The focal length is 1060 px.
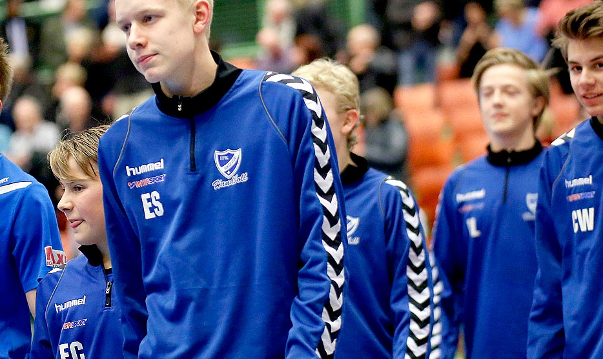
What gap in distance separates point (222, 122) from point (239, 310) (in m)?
0.53

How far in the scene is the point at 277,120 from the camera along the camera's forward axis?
9.51ft

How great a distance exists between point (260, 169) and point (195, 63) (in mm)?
373

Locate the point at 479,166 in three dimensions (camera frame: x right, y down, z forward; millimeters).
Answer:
(857, -60, 5100)

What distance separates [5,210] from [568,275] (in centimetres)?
195

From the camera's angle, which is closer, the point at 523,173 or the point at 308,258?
the point at 308,258

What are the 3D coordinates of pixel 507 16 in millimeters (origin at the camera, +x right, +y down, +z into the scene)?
(2260, -1785, 11648)

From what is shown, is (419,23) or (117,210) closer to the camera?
(117,210)

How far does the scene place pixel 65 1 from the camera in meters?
15.1

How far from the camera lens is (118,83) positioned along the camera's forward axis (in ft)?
43.6

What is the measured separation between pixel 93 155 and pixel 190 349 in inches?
39.2

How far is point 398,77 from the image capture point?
1213 cm

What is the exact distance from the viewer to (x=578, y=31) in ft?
12.0

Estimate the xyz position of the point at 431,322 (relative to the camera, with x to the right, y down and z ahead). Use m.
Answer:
(0.51, 0.57, 4.17)

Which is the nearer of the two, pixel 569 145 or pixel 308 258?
pixel 308 258

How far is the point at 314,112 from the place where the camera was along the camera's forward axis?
2920 millimetres

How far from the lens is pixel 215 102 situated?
2.96m

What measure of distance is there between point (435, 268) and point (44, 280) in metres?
2.30

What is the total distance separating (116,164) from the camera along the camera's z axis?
303cm

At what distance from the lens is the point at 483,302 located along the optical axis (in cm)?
481

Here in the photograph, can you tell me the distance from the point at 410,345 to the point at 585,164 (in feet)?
3.15

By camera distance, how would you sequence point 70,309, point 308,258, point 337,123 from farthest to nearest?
point 337,123, point 70,309, point 308,258

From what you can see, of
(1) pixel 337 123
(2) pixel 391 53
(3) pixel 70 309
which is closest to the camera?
(3) pixel 70 309
